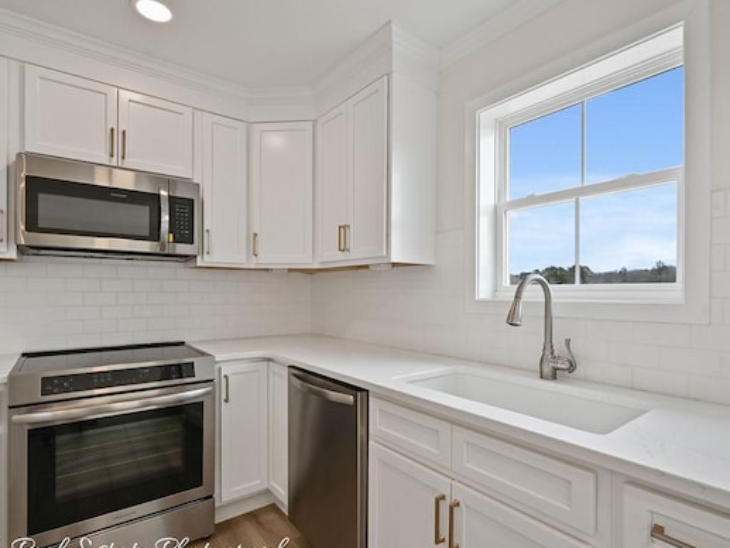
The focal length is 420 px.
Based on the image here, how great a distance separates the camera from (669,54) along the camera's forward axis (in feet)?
4.98

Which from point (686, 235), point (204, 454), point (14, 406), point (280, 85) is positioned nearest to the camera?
point (686, 235)

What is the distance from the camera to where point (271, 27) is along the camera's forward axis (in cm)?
204

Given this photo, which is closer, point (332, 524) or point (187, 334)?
point (332, 524)

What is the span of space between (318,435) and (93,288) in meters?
1.56

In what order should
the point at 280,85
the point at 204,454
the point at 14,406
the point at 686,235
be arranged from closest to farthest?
1. the point at 686,235
2. the point at 14,406
3. the point at 204,454
4. the point at 280,85

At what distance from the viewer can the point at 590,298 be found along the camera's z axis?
1682 mm

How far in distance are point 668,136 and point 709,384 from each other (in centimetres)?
89

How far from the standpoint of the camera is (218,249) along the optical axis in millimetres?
2551

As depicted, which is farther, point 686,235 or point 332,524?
point 332,524

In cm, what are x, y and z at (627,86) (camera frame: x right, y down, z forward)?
(105, -74, 167)

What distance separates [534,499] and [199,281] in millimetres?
2352

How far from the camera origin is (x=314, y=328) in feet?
10.7

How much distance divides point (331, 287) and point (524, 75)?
1823 millimetres

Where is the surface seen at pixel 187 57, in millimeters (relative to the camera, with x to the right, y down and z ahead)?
(-939, -1145, 2310)

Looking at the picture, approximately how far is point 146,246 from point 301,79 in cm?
130

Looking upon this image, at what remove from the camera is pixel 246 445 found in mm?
2255

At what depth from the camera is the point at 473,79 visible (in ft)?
6.78

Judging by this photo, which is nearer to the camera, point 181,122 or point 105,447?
point 105,447

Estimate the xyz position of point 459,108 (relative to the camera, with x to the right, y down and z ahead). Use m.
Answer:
(0.48, -0.83, 2.14)

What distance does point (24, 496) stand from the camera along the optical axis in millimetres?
1695

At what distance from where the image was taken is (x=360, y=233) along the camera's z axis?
2.25 metres

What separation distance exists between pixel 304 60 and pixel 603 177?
164 cm
